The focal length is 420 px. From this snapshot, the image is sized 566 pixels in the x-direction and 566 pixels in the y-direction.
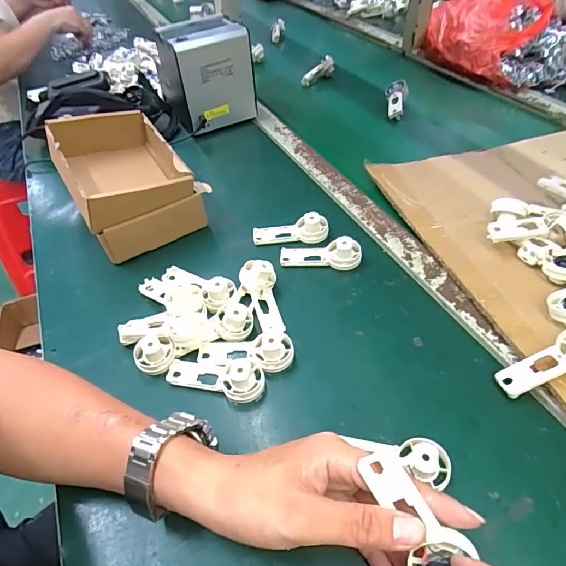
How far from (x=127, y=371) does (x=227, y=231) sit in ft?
0.746

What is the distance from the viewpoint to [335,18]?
132.0 centimetres

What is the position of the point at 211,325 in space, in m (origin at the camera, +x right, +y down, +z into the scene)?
(-0.076, 0.044, 0.436)

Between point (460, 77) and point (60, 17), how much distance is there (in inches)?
38.16

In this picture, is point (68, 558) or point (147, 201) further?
point (147, 201)

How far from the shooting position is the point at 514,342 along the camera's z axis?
0.399m

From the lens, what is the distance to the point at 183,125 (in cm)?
77.7

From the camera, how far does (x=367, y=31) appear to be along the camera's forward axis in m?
1.162

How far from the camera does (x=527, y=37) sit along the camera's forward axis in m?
0.866

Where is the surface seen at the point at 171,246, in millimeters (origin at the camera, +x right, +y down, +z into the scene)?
(-146, -48, 542)

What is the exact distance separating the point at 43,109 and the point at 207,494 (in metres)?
0.766

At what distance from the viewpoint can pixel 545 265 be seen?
45.5 cm

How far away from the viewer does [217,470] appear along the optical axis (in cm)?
26.8

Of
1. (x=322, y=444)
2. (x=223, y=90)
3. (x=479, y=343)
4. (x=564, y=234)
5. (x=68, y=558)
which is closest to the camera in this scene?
(x=322, y=444)

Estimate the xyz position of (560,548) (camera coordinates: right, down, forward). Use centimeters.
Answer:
(19.0, 18.2, 29.3)

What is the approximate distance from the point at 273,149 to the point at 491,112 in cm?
46.2

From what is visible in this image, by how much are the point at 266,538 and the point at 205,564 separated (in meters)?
0.095

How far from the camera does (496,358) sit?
0.398 metres

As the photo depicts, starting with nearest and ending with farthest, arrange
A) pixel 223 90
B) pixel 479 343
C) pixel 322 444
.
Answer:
pixel 322 444, pixel 479 343, pixel 223 90

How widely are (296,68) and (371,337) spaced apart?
76.6cm

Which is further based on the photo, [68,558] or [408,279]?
[408,279]

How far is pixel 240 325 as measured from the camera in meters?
0.421

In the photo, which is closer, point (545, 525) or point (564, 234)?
point (545, 525)
